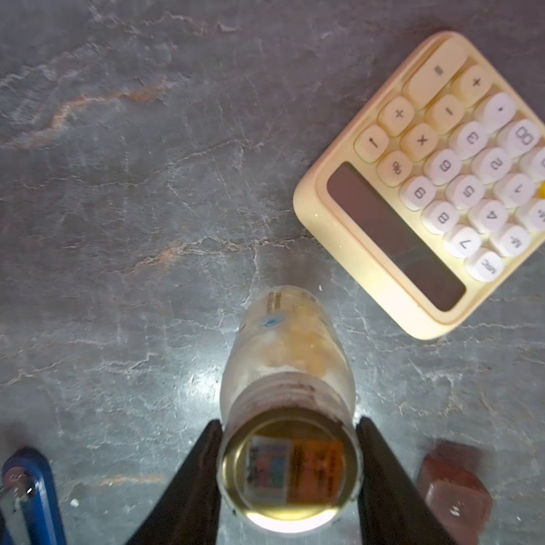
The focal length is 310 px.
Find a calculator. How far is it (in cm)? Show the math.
Location: (445, 184)
Edges: (362, 109), (516, 268)
Size in pixels = √((516 - 362)² + (268 - 109)²) = 221 px
Actual size ≈ 12.3 cm
Distance = focal length · actual size / size in pixels = 310 · 12.3 / 221 = 17.3 cm
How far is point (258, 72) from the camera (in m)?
0.19
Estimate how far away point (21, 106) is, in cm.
20.0
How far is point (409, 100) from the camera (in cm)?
16.4
